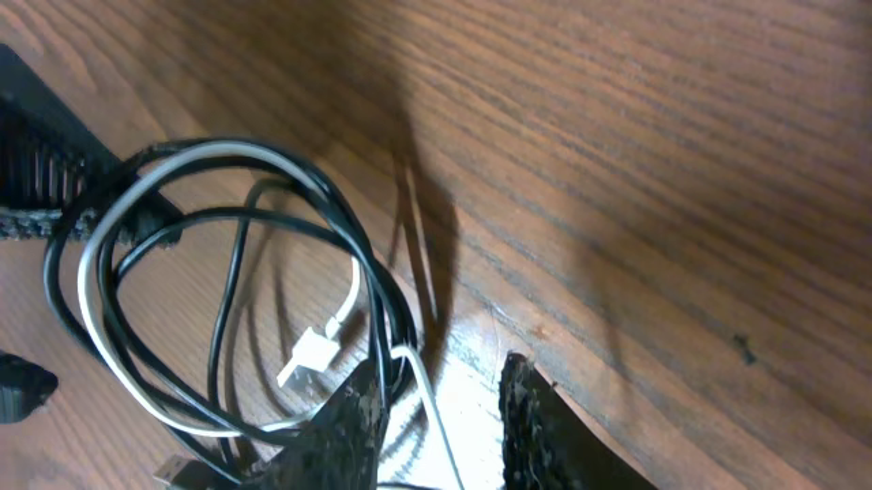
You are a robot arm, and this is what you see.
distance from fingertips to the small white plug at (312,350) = 10.8cm
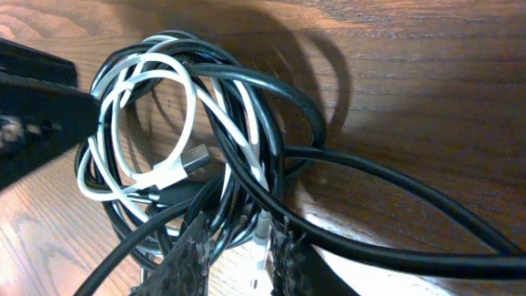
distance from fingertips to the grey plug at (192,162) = 4.9cm
